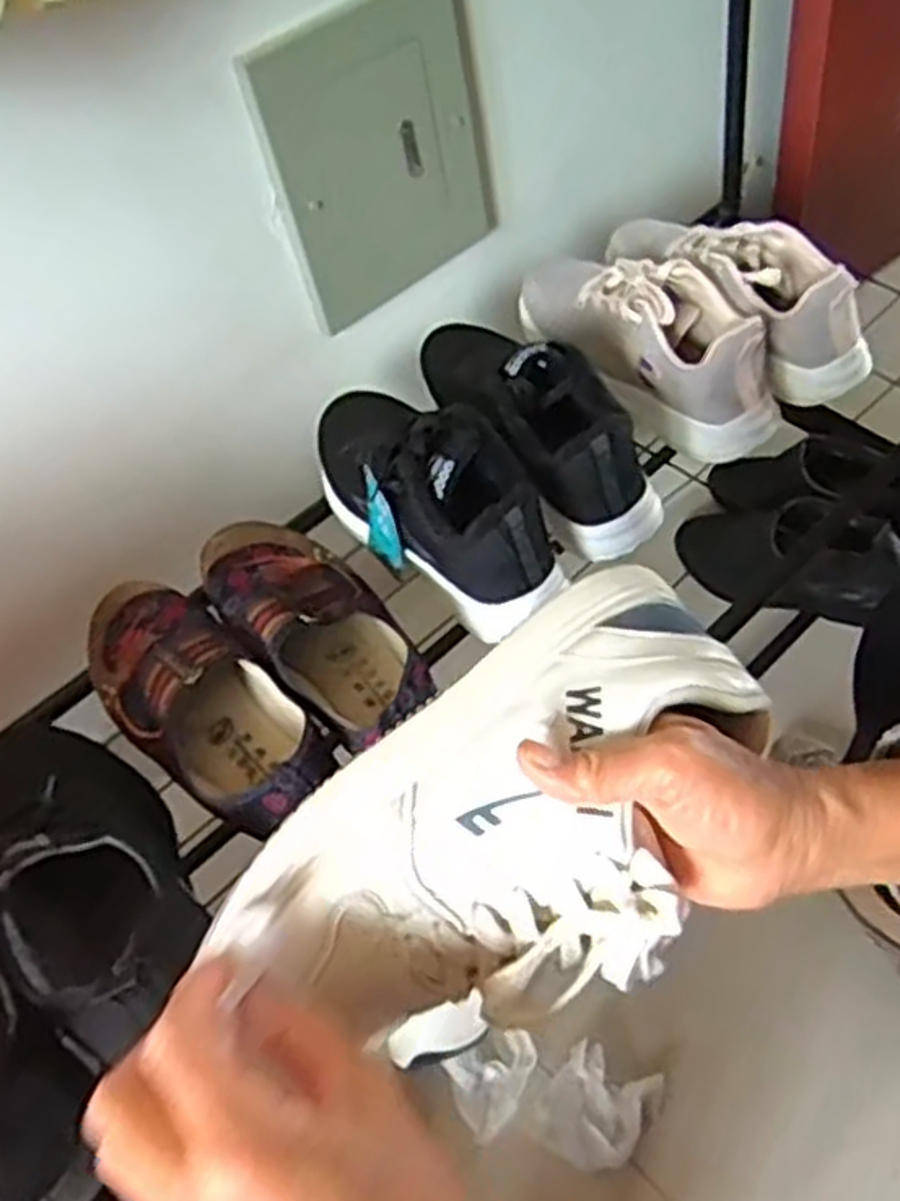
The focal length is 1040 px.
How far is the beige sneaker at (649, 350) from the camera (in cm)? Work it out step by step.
Opposite edges: (539, 265), (764, 443)
Real span parallel to the image plane ≈ 22.3 cm
Span in pixels = √((764 - 539)² + (443 - 265)²) = 287 px
Distance from the camera = focal length · real span / span in pixels = 1040 · 22.3 / 287 = 80.8 cm
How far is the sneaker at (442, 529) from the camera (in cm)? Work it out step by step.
Opposite edges: (339, 396), (547, 602)
Real span parallel to the image plane ≈ 20.4 cm
Span in pixels = √((547 - 339)² + (602 - 396)²) = 293 px
Distance from the camera = focal length · real span / span in pixels = 1040 · 20.4 / 293 = 72.4 cm
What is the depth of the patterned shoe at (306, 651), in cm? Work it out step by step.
Opposite edges: (218, 530), (407, 718)
Real span parallel to the image plane ≈ 17.4 cm
Span in pixels = √((407 - 218)² + (718 - 530)²) = 267 px
Distance from the camera = focal length · real span / span in pixels = 1040 · 17.4 / 267 = 67.8 cm
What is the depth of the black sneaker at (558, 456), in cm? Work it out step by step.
Opposite edges: (448, 323), (647, 542)
Real span parallel to the image plane ≈ 21.4 cm
Span in pixels = √((647 - 448)² + (542 - 323)²) = 296 px
Distance from the camera = focal length · real span / span in pixels = 1040 · 21.4 / 296 = 75.2 cm
